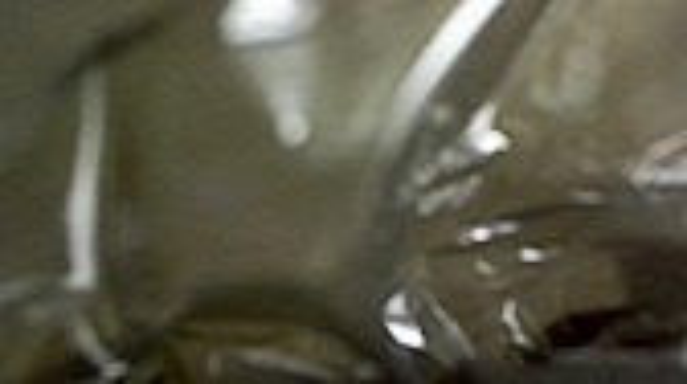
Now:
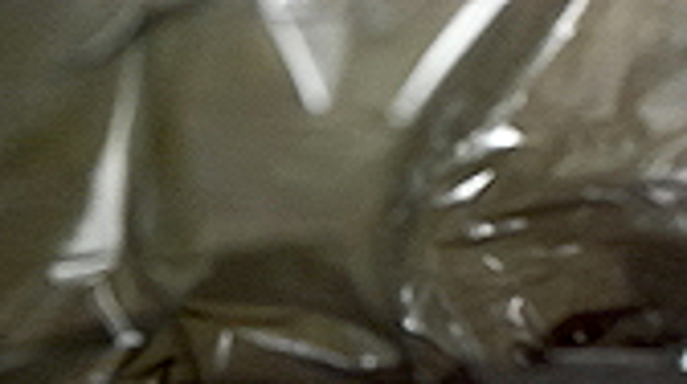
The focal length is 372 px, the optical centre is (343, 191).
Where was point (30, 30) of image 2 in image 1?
out of view
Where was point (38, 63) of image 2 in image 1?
out of view
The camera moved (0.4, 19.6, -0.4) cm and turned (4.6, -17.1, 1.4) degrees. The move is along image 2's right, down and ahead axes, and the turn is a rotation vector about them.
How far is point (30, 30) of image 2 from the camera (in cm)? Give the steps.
In image 1: out of view, so can't triangulate
Depth by eye ~ 11.6 cm
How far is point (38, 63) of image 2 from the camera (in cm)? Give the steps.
In image 1: out of view, so can't triangulate
Depth by eye ~ 11.6 cm
